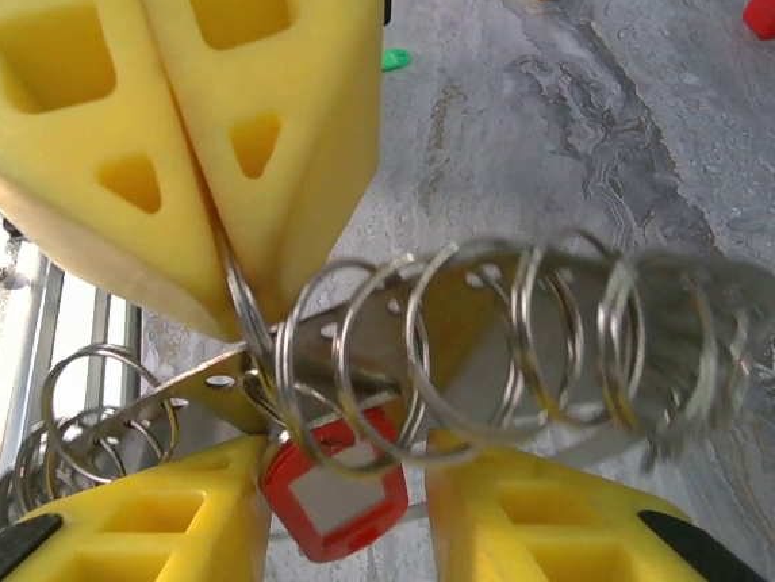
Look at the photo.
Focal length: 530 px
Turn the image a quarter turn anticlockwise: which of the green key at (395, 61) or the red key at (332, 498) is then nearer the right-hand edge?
the red key
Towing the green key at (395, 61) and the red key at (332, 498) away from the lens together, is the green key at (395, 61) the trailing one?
no
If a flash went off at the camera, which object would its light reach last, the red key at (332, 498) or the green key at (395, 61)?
the green key
